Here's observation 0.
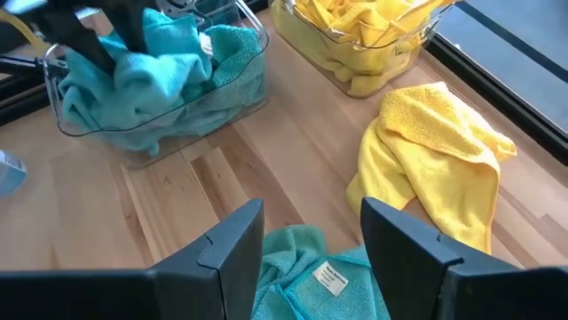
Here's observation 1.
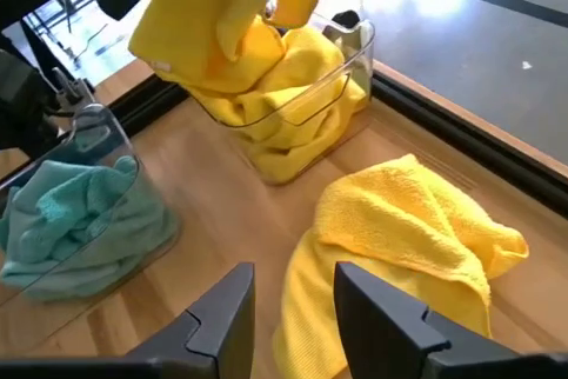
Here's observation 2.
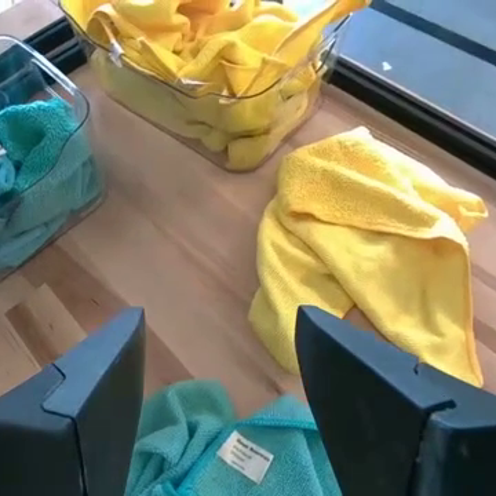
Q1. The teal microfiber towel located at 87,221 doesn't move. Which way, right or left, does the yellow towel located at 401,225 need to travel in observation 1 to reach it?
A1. left

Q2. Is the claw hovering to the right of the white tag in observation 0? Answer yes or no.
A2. no

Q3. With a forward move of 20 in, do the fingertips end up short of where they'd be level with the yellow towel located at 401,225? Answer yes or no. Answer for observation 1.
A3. no

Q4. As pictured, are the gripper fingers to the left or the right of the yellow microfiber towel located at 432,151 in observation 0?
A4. left

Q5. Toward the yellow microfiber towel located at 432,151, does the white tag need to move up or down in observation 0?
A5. up

